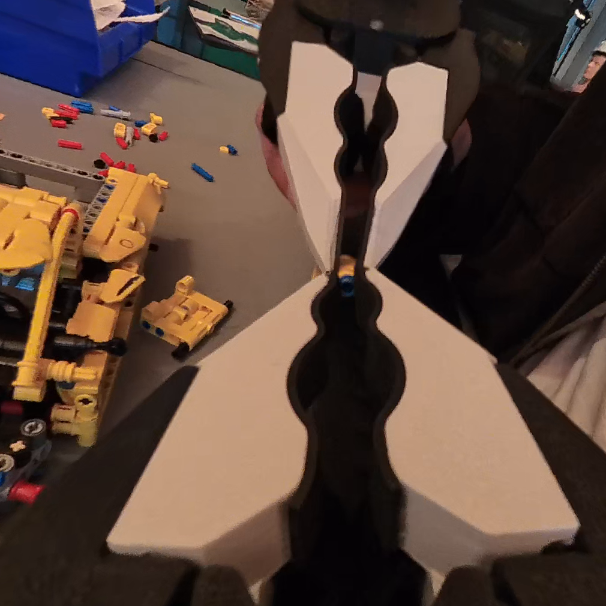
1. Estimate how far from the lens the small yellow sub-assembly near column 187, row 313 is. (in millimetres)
279 millimetres.
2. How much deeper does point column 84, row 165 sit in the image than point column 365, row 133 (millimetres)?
162 millimetres.
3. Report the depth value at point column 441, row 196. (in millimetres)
345 millimetres.
